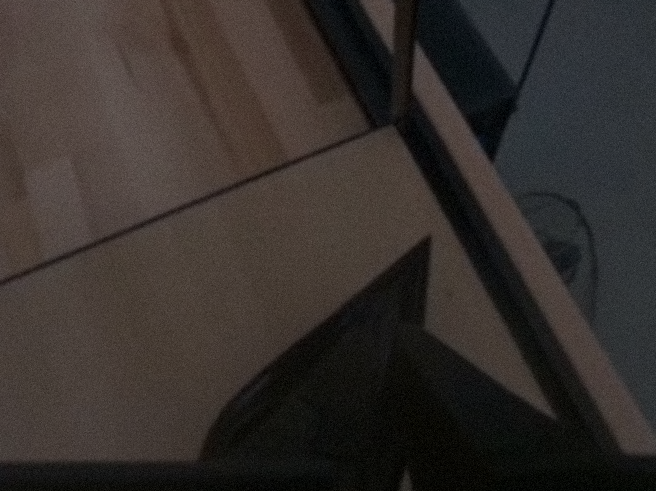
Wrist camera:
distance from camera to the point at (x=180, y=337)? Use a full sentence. The depth of the point at (x=180, y=337) is 17.7 centimetres.
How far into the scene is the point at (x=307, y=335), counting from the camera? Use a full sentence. The depth at the point at (x=307, y=335) is 15.9 centimetres.
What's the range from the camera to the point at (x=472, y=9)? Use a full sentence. In this image, the depth of the point at (x=472, y=9) is roughly 129.7 centimetres.
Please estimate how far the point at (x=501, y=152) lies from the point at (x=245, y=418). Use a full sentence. A straight line from the point at (x=501, y=152) to the point at (x=245, y=418) would be 110.6 centimetres long.
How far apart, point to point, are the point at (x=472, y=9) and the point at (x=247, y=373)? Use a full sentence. Taking depth into account, the point at (x=472, y=9) and the point at (x=247, y=373) are 132.9 centimetres apart.
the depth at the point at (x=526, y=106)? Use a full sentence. The distance from the camera to the point at (x=526, y=106) is 119.8 centimetres.
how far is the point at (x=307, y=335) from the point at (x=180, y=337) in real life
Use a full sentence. Measured point to point, the point at (x=180, y=337) and the point at (x=307, y=335) are 4.6 centimetres apart.
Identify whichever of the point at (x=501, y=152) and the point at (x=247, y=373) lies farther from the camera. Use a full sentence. Ranking the point at (x=501, y=152) and the point at (x=247, y=373) by depth, the farther comes out as the point at (x=501, y=152).
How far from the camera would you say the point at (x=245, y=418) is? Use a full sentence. By my estimate, the point at (x=245, y=418) is 15.8 centimetres from the camera.
